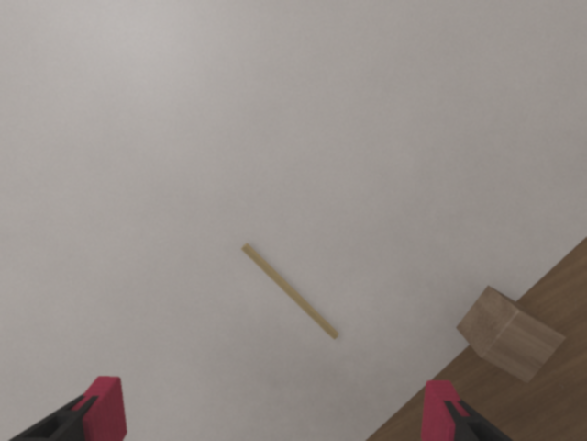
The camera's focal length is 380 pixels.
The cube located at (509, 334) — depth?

About 0.175 meters

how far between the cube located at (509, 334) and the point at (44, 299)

About 0.229 meters

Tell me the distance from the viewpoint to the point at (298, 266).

About 0.196 meters

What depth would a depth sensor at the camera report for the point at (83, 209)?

About 0.188 meters

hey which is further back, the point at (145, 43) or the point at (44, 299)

The point at (44, 299)

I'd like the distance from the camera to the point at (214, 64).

About 0.172 meters

